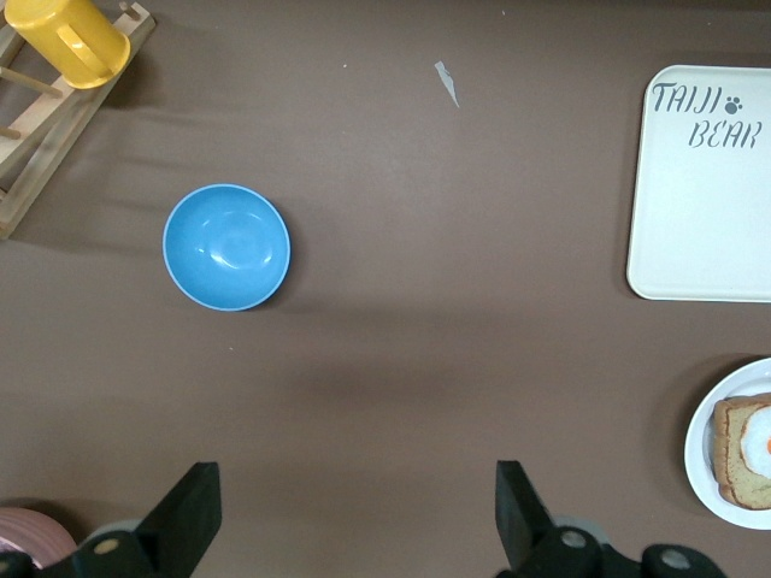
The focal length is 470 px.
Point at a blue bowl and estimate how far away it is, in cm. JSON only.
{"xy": [225, 237], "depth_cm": 52.9}
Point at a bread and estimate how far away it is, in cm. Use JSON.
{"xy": [745, 488], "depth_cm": 54.3}
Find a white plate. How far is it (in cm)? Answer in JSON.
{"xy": [700, 243], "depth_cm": 54.9}
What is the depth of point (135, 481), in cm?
58.3
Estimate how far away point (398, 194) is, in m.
0.538
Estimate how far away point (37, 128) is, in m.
0.471
